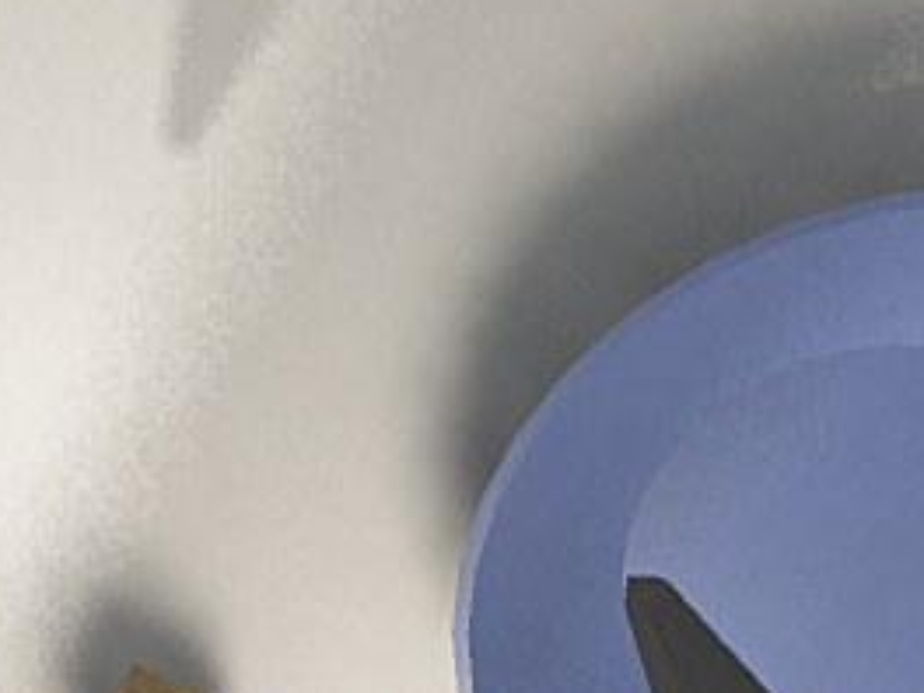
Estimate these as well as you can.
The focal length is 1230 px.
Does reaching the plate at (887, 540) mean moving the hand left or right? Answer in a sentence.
Relative to the gripper, the plate at (887, 540) is on the right.
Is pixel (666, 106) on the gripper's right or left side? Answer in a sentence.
Horizontally, pixel (666, 106) is offset from the gripper to the right.
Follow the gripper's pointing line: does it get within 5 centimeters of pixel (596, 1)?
No
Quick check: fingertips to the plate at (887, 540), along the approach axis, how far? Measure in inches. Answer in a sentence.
Ignoring sideways offset, the plate at (887, 540) is ahead of the fingertips along the tool axis by 3.2 inches.
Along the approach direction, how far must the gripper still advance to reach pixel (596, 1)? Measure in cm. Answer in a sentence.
The remaining forward travel before the fingers are even with pixel (596, 1) is 8.0 centimeters.
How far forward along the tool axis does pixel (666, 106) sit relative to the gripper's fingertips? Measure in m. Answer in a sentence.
In the pointing direction, the distance still to close between the jaws and pixel (666, 106) is 0.081 meters.
